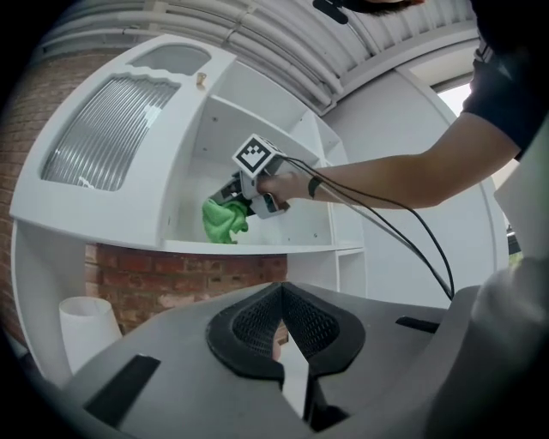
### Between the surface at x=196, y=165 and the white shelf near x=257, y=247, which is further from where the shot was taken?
The surface at x=196, y=165

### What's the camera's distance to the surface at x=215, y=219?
~277 mm

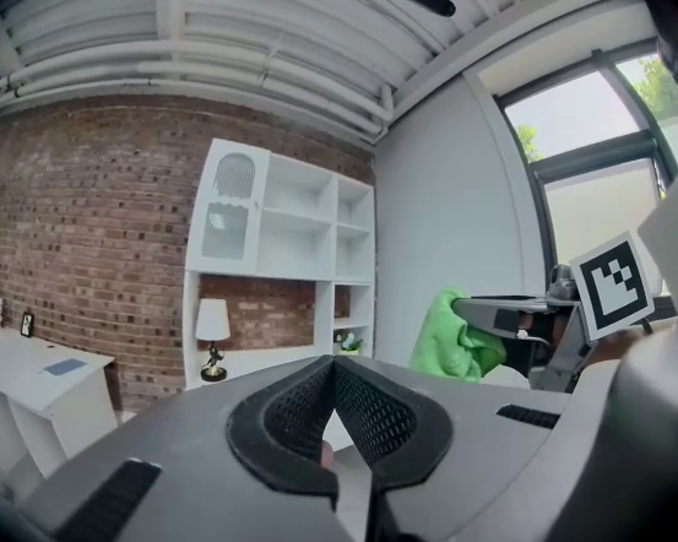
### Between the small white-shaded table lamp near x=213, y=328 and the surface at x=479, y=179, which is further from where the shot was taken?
The surface at x=479, y=179

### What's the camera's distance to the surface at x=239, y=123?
~1025 mm

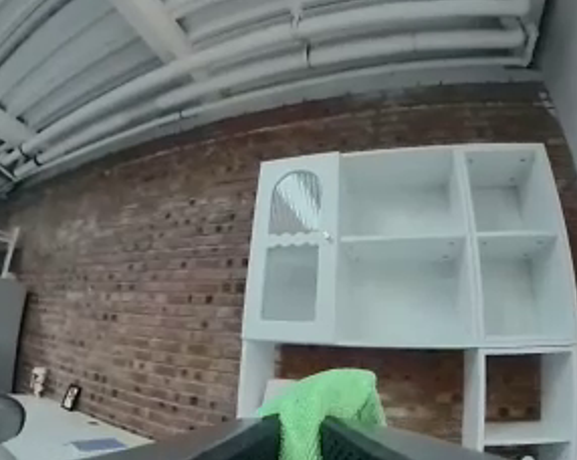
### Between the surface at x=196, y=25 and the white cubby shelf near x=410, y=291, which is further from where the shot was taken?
The surface at x=196, y=25

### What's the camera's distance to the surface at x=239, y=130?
~1785 mm

